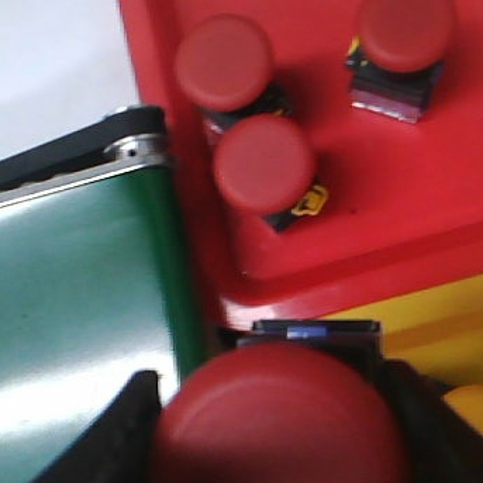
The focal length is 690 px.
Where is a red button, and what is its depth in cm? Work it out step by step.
Location: (407, 14)
Edge pixels: (358, 23), (455, 23)
Apparent size = 455 − 358 = 97 px
Real size ≈ 3.6 cm
Depth = focal length × real size / apparent size = 690 × 3.6 / 97 = 25.6 cm
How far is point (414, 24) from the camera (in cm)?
26.3
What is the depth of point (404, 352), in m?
0.315
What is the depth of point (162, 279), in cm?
26.6
